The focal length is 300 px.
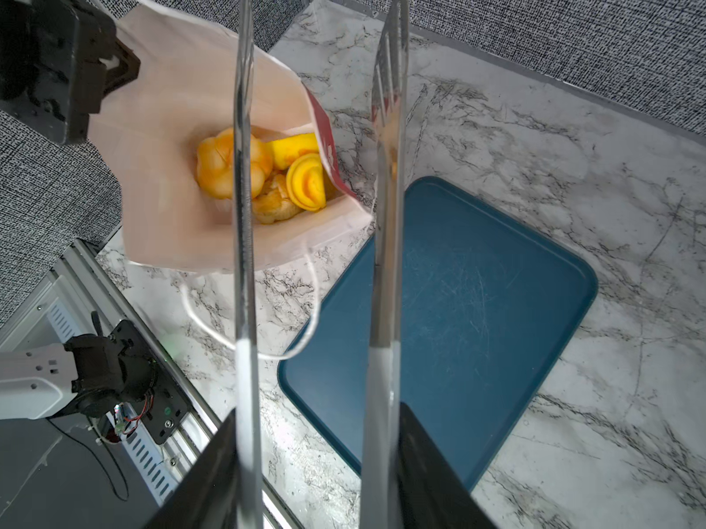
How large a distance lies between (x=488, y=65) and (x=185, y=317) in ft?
2.162

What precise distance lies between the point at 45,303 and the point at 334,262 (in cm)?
56.7

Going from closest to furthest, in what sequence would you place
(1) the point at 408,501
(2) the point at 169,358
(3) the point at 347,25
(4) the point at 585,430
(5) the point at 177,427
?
(1) the point at 408,501 → (4) the point at 585,430 → (5) the point at 177,427 → (2) the point at 169,358 → (3) the point at 347,25

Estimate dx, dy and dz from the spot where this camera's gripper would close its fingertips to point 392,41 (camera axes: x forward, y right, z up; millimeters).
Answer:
(10, 25, 122)

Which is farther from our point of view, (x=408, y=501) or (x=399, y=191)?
(x=399, y=191)

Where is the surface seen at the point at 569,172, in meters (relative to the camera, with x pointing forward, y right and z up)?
(0.471, 0.311, 0.127)

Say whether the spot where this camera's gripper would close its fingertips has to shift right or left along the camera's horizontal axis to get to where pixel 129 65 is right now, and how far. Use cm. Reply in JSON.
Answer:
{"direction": "left", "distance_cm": 15.4}

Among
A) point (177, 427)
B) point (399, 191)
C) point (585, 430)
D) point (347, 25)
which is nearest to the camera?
point (399, 191)

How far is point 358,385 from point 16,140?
60.6cm

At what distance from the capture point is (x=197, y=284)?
48.7cm

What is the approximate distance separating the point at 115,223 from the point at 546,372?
78.0cm

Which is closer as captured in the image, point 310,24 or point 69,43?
point 69,43

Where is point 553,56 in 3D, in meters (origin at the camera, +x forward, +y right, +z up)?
(0.515, 0.320, 0.315)

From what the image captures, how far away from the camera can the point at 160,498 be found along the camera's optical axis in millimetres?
402

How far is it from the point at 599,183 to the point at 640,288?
0.142 metres

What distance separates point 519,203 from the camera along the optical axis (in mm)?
467

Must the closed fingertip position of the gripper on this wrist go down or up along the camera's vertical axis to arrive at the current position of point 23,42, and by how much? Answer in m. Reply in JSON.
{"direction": "up", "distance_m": 0.146}

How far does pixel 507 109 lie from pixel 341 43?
338 mm

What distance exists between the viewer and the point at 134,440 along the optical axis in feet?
1.400

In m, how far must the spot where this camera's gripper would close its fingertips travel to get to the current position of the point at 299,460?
0.374

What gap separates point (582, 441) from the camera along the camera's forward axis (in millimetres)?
386

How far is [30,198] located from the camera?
0.428 metres

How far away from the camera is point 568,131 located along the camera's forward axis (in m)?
0.488

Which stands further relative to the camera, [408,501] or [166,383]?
[166,383]

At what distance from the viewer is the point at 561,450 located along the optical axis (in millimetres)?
385

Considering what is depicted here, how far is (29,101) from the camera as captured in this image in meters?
0.131

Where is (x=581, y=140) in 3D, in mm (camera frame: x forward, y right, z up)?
(482, 336, 173)
